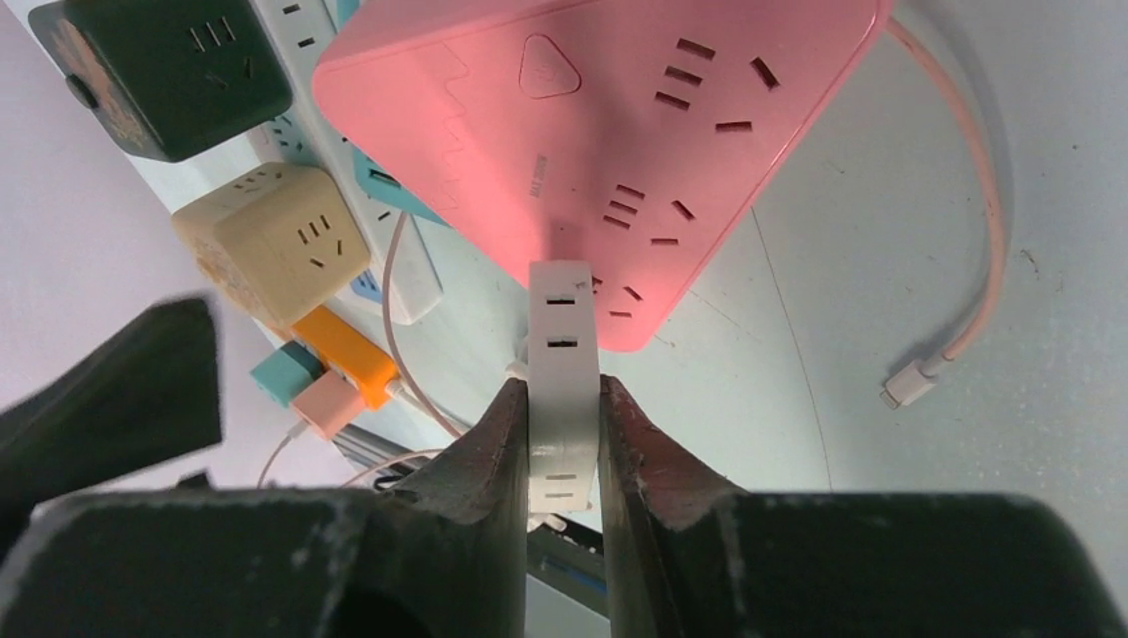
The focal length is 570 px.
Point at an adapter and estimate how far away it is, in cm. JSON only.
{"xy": [268, 231], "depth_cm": 24.2}
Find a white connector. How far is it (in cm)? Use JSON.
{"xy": [910, 384], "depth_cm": 17.8}
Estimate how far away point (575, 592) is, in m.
0.537
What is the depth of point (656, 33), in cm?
10.7
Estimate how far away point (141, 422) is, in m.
0.160
